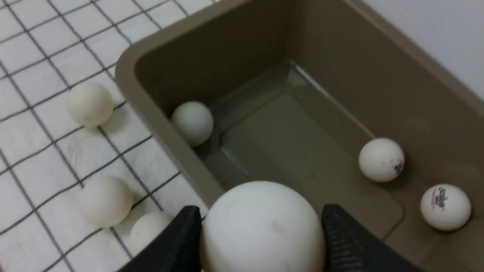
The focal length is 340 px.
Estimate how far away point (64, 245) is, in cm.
28.8
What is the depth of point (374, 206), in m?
0.329
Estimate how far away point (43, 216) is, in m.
0.301
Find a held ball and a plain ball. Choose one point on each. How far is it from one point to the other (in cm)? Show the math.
Held ball: pixel (261, 226), depth: about 9.7 cm
Plain ball: pixel (193, 122), depth: about 30.6 cm
Difference in the image plane: about 6.8 cm
Depth difference = 30.6 - 9.7 = 20.9 cm
Straight-line distance = sqrt(difference in the image plane^2 + depth difference^2) = sqrt(6.8^2 + 20.9^2) = 22.0 cm
